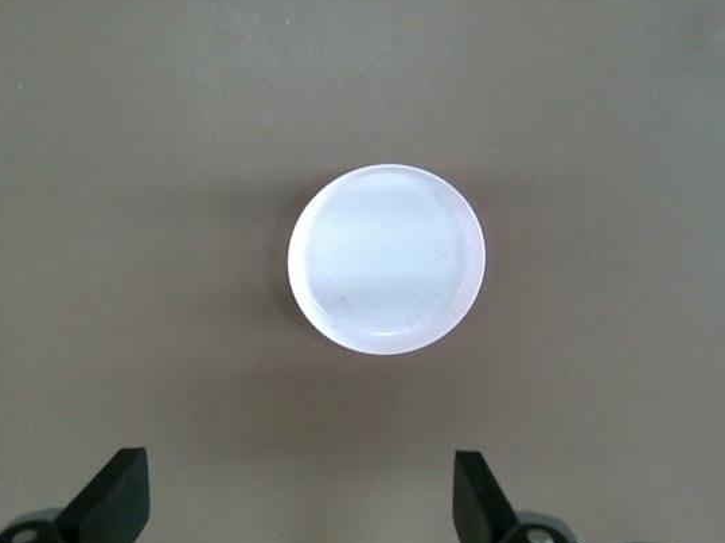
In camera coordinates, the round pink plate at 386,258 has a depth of 50.5 centimetres.
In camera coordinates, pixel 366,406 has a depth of 55.3 centimetres.
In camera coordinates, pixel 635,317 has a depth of 54.2 centimetres.
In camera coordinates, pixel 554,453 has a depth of 58.3 centimetres.
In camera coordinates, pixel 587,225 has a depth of 51.1 centimetres.
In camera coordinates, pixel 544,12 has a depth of 45.5 centimetres.
